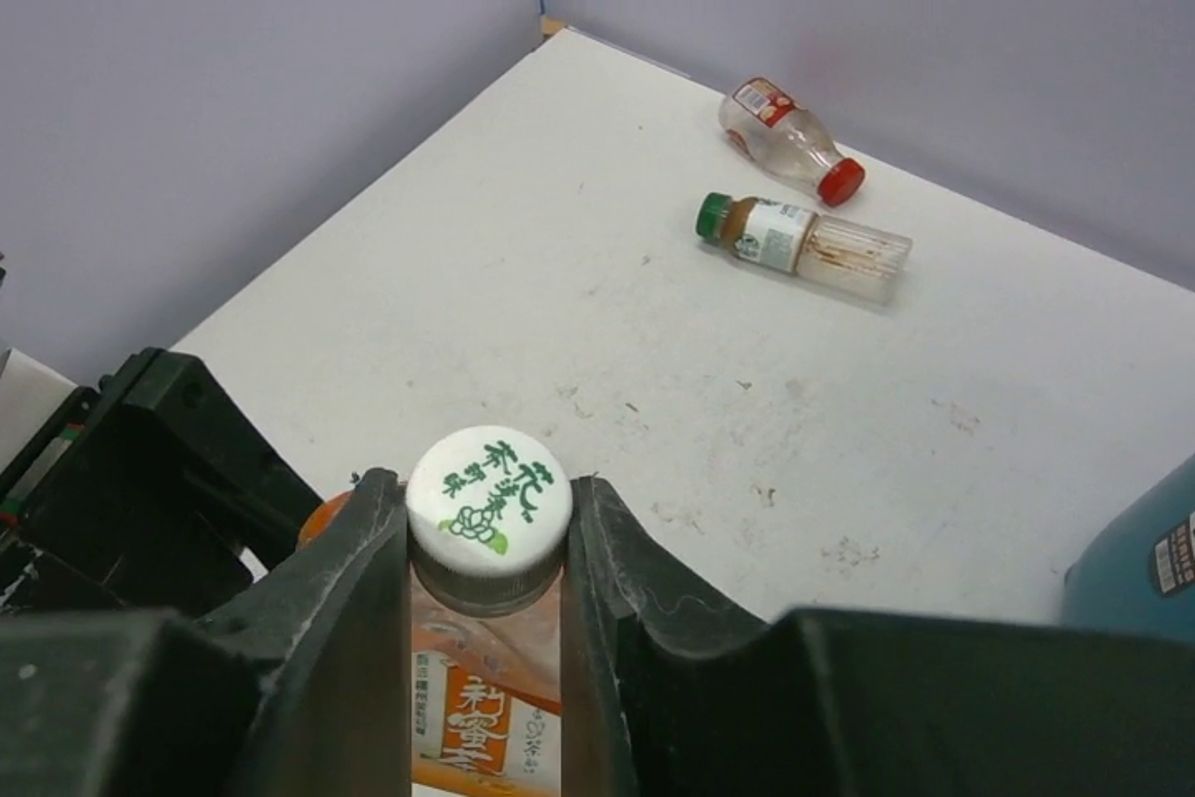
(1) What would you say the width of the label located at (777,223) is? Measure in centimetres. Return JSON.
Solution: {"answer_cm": 5.0}
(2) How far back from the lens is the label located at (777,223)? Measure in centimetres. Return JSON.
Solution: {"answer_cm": 59.3}
